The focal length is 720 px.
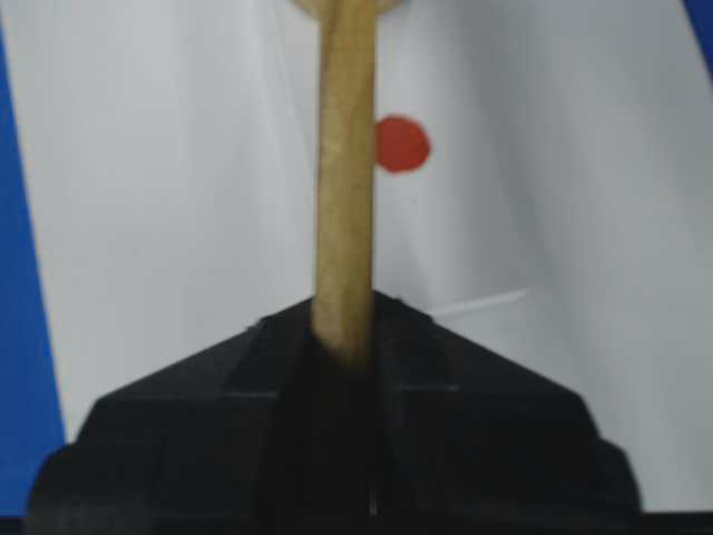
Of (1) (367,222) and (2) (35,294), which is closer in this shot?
(1) (367,222)

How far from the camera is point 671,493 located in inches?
8.50

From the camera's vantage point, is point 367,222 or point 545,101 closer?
point 367,222

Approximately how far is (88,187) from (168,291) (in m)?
0.043

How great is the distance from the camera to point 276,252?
22.7 cm

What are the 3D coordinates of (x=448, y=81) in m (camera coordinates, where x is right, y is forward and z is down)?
(0.030, 0.225, -0.061)

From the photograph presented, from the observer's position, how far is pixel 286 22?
22.8 cm

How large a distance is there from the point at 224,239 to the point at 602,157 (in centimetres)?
12.6

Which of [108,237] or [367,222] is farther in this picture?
[108,237]

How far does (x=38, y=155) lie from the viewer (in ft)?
0.754

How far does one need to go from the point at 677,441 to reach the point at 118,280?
178 mm

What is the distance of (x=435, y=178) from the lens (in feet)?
0.715

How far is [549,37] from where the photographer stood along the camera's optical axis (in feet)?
0.813

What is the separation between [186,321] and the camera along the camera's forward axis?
0.220 m

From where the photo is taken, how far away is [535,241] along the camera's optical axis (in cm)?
23.2

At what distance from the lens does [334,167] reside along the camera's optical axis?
12.7 centimetres

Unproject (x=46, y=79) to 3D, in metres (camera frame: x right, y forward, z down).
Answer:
(-0.100, 0.235, -0.065)

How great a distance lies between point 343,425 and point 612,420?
0.131 meters

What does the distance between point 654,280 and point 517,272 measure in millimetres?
52

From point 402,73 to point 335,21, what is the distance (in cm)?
9.5

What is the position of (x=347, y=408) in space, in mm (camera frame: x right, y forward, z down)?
(-1, 119, 21)
